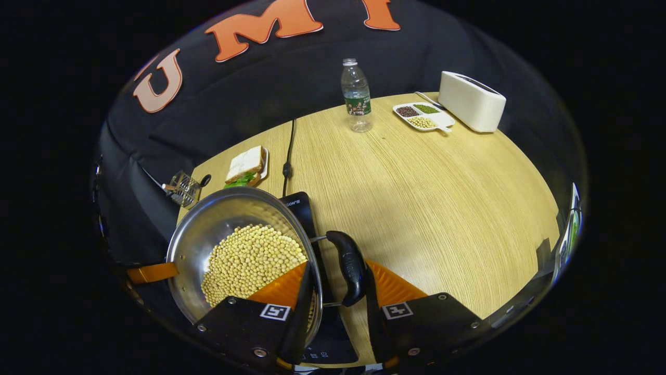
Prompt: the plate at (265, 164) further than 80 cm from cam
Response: no

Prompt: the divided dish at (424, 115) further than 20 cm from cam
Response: yes

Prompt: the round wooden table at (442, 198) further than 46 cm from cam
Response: no

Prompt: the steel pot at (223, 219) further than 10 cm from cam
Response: yes

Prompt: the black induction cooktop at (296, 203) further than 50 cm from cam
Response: no

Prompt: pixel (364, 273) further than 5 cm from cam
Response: yes

